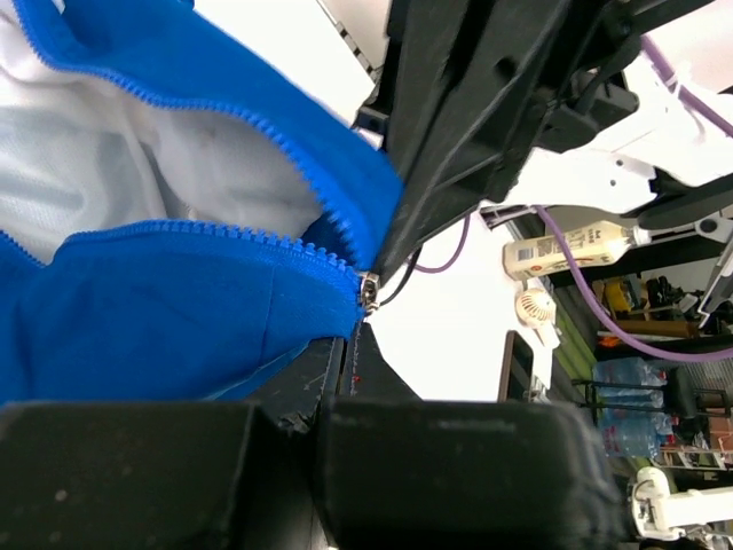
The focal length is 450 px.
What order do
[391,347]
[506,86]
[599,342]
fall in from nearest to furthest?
[506,86] → [391,347] → [599,342]

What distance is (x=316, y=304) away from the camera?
0.135 meters

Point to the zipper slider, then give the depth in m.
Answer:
(367, 288), 0.141 m

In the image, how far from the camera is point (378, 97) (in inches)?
8.25

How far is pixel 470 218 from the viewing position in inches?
29.13

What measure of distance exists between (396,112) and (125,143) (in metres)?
0.206

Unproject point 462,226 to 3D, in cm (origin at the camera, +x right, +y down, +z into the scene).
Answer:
(15.1, -8.4, 71.2)

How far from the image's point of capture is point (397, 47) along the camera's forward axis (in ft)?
0.633

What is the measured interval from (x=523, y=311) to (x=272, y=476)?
0.785 meters

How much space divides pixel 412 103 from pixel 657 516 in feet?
3.178

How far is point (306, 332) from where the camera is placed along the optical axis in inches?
5.36

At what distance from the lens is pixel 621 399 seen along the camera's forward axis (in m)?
3.524

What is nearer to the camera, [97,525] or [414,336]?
[97,525]

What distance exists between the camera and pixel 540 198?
0.432 m

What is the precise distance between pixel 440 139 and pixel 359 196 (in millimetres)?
34

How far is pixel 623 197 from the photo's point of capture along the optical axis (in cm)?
43.1

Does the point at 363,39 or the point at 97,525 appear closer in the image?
the point at 97,525

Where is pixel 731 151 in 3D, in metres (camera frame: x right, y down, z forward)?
(0.298, -0.104, 0.364)
